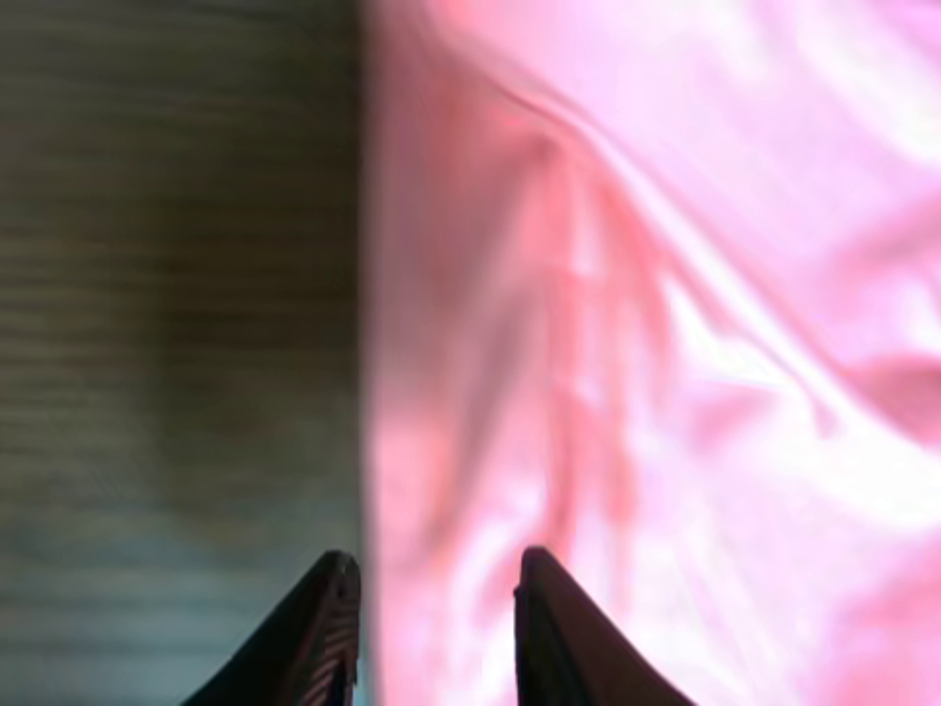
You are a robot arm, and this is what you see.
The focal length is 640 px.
**How far does the camera sit from the pink cloth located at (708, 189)?
A: 0.173 meters B: 0.094 meters C: 0.581 meters D: 0.317 meters**
A

**Give the vertical distance between the gripper's pointing direction and the pink cloth in the hand-mounted camera view.
A: up by 0.036 meters B: down by 0.036 meters**
A

**Does the pink cloth lie left or right of the jaws?
A: left B: right**
B

